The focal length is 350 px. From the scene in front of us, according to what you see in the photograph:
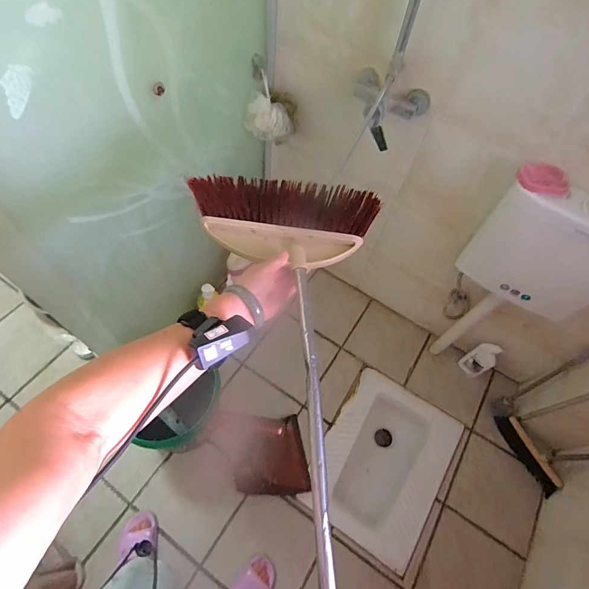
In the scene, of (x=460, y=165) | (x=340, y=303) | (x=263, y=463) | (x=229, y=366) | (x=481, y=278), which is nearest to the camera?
(x=460, y=165)

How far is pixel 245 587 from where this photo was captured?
1.080 m

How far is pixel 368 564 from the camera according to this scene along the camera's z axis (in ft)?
3.951

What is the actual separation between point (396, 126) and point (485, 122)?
0.228m

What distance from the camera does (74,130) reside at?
0.716m

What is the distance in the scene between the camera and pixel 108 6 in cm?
62.7

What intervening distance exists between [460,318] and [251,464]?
95.6 cm

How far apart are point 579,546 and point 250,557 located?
100.1 cm

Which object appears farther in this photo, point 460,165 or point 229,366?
point 229,366

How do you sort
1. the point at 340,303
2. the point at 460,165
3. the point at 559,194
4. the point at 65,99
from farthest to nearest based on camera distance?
the point at 340,303 → the point at 460,165 → the point at 559,194 → the point at 65,99

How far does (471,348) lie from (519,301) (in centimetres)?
40.9

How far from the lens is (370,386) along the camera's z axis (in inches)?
57.28

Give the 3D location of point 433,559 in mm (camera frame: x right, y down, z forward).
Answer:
(487, 930, 1241)

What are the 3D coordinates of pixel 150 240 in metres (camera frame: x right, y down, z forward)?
(-0.435, -0.165, 1.072)

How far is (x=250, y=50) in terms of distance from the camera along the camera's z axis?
1.008m

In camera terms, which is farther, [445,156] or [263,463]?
[263,463]

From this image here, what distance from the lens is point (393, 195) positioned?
1189 millimetres

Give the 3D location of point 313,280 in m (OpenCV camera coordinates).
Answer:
(0.090, -0.067, 1.662)

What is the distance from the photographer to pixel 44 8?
0.565 meters

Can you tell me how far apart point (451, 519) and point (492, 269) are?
927mm

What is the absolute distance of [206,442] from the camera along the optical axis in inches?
51.15

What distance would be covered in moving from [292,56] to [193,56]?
1.148ft

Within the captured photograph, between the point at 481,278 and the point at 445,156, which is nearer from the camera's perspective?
the point at 445,156
